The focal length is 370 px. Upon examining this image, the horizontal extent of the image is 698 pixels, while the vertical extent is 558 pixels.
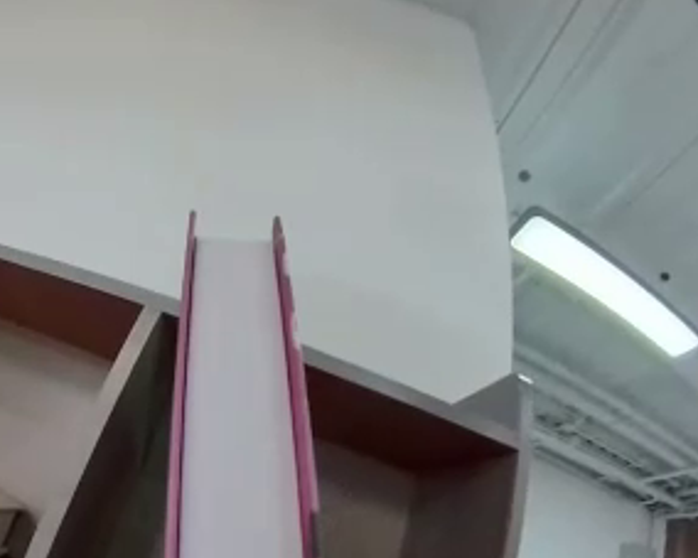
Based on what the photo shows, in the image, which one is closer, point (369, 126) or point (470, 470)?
point (470, 470)

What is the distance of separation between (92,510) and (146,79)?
2.236ft

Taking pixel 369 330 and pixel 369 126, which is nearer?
pixel 369 330

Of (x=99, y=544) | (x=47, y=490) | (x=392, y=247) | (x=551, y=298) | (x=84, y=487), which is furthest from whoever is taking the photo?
(x=551, y=298)

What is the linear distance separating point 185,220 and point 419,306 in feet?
0.94

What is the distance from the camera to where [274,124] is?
1.903ft

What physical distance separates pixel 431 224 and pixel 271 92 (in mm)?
349

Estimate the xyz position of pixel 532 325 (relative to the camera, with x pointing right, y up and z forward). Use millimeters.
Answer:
(1206, -249, 2488)

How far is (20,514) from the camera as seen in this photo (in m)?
0.17

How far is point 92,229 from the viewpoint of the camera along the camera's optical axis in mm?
372

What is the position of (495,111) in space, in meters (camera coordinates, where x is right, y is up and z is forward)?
(0.618, 0.707, 1.631)

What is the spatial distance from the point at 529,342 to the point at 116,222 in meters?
2.74

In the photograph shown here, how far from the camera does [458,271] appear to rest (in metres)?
0.51

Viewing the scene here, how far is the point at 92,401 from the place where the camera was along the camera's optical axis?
259 millimetres

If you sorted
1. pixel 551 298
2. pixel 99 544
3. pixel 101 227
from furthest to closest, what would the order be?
pixel 551 298 → pixel 101 227 → pixel 99 544

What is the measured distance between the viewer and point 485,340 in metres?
0.46

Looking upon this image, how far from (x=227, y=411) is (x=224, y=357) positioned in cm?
1.6

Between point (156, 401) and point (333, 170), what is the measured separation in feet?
1.35

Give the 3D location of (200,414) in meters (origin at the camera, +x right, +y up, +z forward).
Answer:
(-0.038, -0.034, 0.086)

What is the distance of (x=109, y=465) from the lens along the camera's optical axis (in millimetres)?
161

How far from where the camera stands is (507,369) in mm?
445

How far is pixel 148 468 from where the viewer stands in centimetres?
23.5
